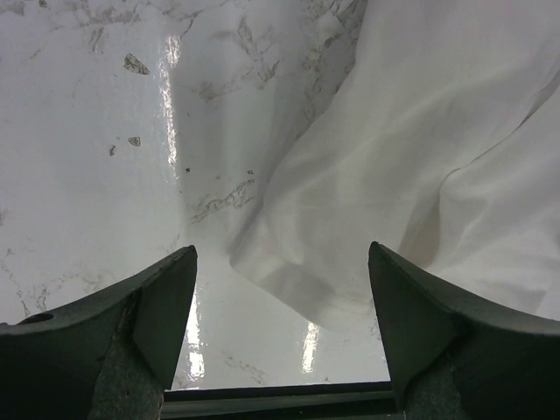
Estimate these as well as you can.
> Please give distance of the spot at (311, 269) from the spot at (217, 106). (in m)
0.108 m
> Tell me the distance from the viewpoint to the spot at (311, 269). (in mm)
207 mm
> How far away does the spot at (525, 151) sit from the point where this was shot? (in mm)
183 mm
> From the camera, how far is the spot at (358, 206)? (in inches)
7.5 in
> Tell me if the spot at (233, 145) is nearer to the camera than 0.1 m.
no
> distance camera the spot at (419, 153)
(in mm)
178 mm
